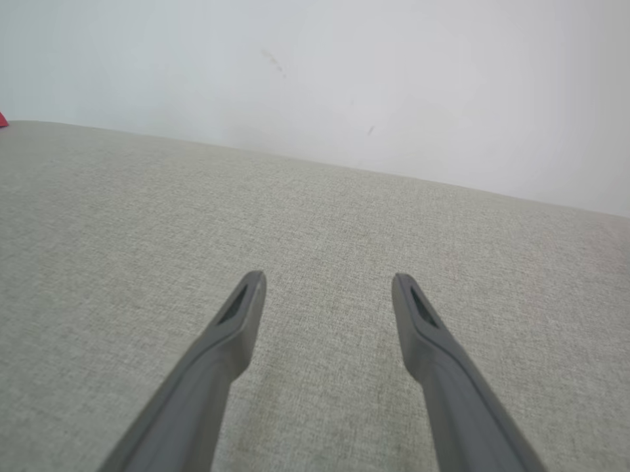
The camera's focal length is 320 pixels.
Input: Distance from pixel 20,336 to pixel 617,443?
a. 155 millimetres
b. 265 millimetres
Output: b
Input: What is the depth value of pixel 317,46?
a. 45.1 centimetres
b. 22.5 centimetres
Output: a
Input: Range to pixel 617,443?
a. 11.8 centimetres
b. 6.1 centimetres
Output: a
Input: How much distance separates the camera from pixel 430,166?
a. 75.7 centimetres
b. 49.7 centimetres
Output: b
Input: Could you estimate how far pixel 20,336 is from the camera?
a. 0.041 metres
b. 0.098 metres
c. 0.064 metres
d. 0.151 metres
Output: d
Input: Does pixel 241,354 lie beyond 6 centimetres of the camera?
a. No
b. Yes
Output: b
